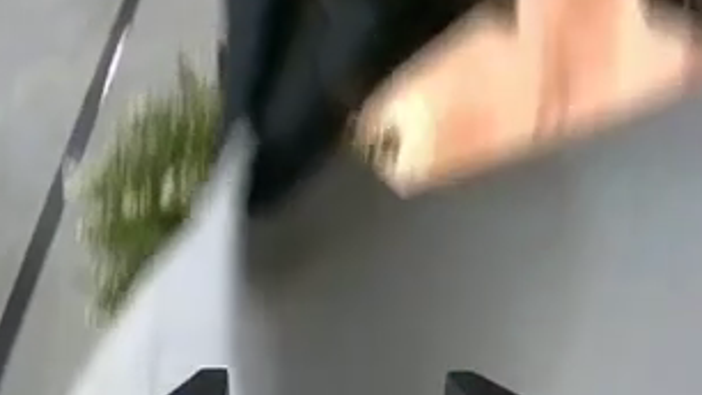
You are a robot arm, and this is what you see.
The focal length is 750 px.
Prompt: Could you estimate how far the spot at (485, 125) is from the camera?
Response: 0.59 m

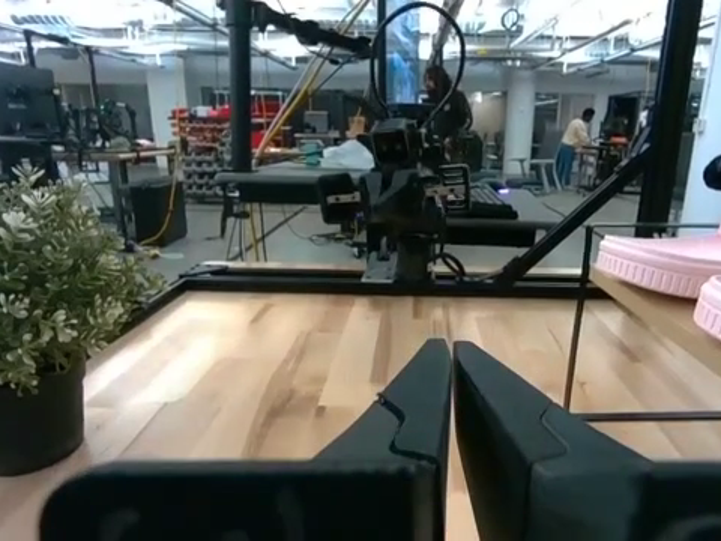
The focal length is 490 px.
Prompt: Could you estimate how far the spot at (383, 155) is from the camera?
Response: 0.56 m

